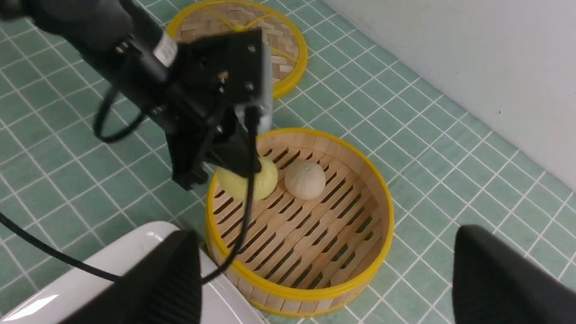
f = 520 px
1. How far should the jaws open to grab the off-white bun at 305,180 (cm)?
5.1 cm.
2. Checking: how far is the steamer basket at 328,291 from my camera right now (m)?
0.550 m.
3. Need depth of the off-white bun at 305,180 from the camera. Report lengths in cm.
63.5 cm.
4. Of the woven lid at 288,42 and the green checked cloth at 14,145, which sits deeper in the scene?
The woven lid.
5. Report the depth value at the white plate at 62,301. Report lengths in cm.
55.0 cm.
